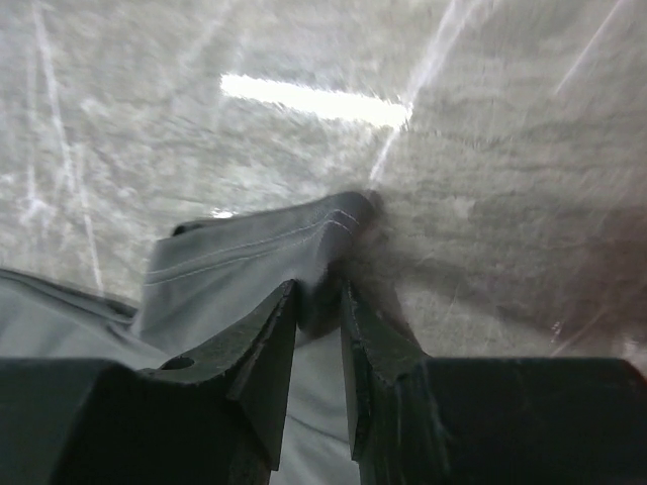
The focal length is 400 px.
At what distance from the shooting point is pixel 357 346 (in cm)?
8.9

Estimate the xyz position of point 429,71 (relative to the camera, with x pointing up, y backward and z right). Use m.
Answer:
(0.060, -0.140, 0.035)

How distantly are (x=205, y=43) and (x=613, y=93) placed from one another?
155 mm

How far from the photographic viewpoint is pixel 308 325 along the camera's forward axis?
182 millimetres

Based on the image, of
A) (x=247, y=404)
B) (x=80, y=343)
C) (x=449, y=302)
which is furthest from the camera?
(x=80, y=343)

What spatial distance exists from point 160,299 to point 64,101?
12.1 cm

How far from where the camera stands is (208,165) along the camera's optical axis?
18.9cm

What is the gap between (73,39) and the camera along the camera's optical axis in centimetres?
20.0

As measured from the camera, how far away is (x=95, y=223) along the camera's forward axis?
9.20 inches

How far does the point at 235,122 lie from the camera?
0.579 feet

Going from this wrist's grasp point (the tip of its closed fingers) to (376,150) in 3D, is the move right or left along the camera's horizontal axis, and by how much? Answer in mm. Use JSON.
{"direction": "right", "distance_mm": 23}

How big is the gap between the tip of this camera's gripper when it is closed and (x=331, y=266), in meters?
0.022

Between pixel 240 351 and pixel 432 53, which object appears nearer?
pixel 240 351

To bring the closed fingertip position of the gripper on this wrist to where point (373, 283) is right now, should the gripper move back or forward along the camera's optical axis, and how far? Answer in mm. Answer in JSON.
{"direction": "forward", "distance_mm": 23}

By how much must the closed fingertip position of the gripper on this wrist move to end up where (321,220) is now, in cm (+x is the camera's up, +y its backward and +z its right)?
(2.7, -1.8, 0.1)

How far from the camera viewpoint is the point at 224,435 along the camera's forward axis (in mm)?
62

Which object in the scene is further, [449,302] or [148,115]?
[148,115]

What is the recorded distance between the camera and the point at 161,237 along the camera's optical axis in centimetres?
21.5

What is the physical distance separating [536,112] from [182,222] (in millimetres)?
166

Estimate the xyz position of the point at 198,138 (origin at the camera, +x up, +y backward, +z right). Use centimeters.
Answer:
(4.8, -18.7, -6.2)

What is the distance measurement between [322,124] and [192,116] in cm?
6.7

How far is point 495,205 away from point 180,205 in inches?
5.87

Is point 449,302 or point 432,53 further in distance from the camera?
point 449,302

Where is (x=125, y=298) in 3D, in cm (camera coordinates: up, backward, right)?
(-3.6, -24.2, -12.6)

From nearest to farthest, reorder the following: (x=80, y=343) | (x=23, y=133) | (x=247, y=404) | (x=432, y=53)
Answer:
1. (x=247, y=404)
2. (x=432, y=53)
3. (x=23, y=133)
4. (x=80, y=343)

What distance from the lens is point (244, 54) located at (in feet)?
0.543

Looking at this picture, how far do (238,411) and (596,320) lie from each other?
0.436 ft
